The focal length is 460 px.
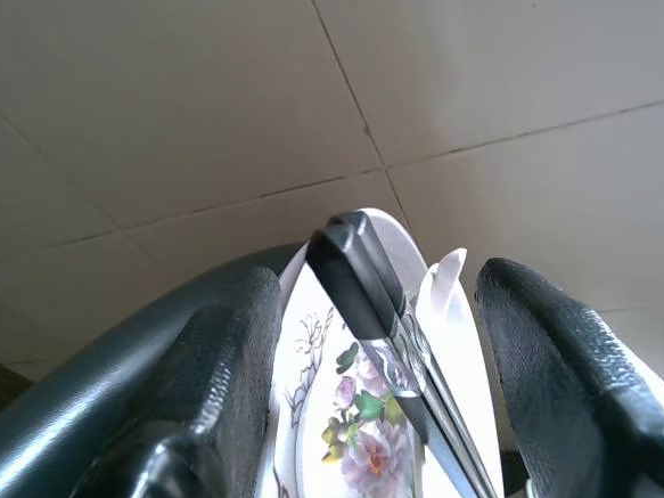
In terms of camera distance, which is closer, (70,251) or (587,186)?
(587,186)

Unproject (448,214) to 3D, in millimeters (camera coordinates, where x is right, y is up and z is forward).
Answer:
(86, 26, 342)

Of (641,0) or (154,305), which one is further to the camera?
(641,0)

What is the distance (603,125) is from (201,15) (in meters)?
0.237

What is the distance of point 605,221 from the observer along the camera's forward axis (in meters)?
0.326

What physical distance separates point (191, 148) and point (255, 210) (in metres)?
0.069

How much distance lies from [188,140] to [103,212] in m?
0.135

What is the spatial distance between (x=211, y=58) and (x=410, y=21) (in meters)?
0.116

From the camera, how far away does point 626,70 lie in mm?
239

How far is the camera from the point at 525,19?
22.5cm

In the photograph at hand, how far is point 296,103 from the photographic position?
286 mm

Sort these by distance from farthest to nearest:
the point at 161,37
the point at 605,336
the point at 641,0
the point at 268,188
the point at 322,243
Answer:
the point at 268,188
the point at 161,37
the point at 641,0
the point at 322,243
the point at 605,336

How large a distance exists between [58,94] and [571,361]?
0.353m

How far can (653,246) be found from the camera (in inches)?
13.41

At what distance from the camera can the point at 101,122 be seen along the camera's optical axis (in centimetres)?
32.6

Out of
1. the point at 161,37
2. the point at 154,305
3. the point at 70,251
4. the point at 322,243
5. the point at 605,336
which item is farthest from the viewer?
the point at 70,251

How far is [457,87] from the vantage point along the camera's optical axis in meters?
0.259

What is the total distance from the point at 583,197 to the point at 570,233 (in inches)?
1.45

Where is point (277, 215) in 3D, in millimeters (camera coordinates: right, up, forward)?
(-44, 27, 370)

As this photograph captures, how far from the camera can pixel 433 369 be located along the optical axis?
0.126 m

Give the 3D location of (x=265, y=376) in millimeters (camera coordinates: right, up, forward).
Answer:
(-13, -24, 88)

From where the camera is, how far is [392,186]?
0.330m
